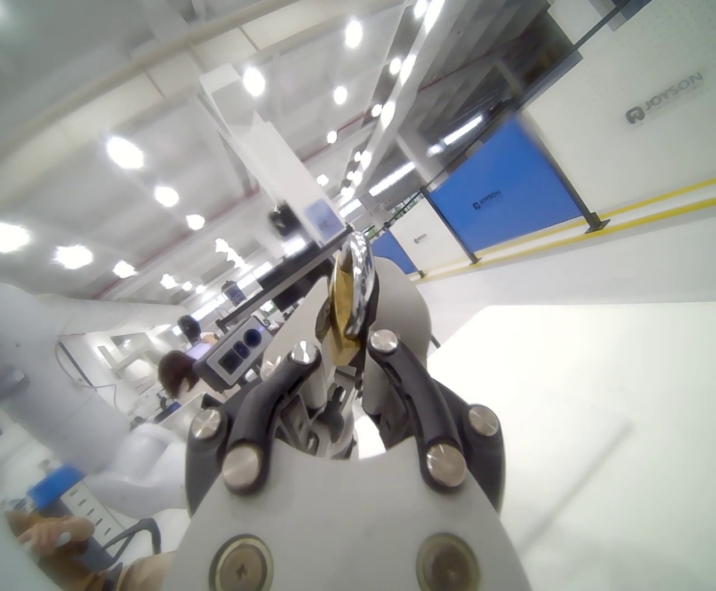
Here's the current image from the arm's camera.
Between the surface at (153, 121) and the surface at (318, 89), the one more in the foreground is the surface at (153, 121).
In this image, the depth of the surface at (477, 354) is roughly 0.56 m.
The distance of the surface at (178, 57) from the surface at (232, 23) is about 0.57 m.
